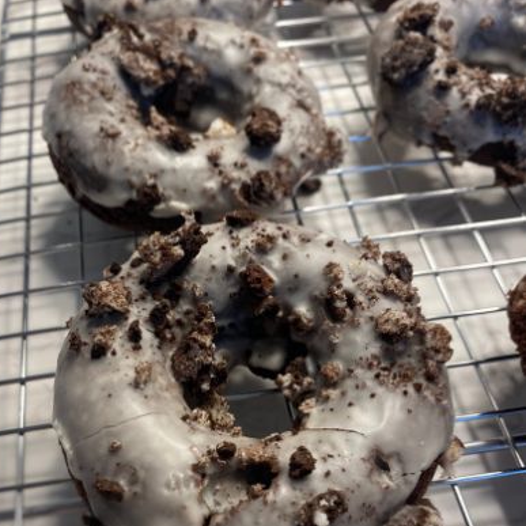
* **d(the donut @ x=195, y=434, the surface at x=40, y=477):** 2in
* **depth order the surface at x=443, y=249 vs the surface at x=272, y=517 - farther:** the surface at x=443, y=249
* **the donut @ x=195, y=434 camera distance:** 10in
